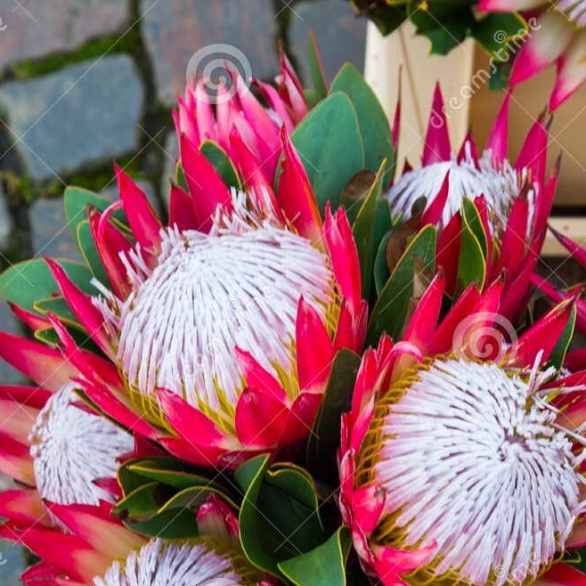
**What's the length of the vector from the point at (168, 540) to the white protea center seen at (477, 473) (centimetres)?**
That's roughly 14.7 centimetres.

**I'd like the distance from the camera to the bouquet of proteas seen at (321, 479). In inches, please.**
Estimated at 32.9 inches.

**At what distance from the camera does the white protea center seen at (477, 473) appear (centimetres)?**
About 78.0 centimetres from the camera.

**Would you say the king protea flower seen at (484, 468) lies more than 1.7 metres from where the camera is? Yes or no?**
no

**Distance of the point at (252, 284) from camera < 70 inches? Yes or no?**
yes

